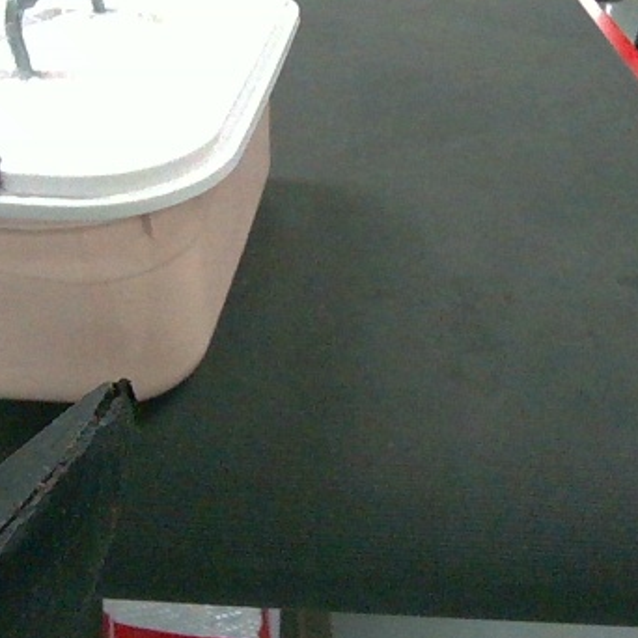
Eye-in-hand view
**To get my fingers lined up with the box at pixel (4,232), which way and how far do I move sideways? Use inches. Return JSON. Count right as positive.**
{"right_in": -6.4}

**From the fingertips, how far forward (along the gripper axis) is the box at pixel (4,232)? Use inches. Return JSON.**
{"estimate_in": 7.7}

